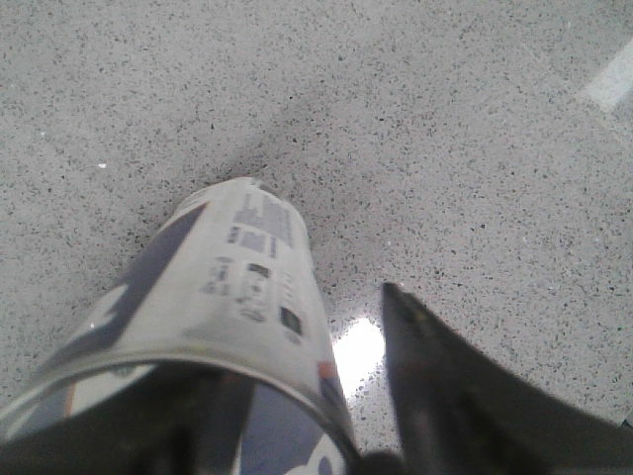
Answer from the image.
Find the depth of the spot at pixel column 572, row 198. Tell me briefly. Somewhere near 32.8 centimeters.
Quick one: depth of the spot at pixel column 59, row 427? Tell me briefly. 7.0 centimeters from the camera.
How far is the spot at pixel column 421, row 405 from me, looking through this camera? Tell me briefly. Maybe 10.3 centimeters.
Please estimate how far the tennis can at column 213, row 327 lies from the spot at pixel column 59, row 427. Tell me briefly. That's roughly 3.7 centimeters.
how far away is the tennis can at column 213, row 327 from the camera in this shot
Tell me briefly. Roughly 10.4 centimeters from the viewpoint.
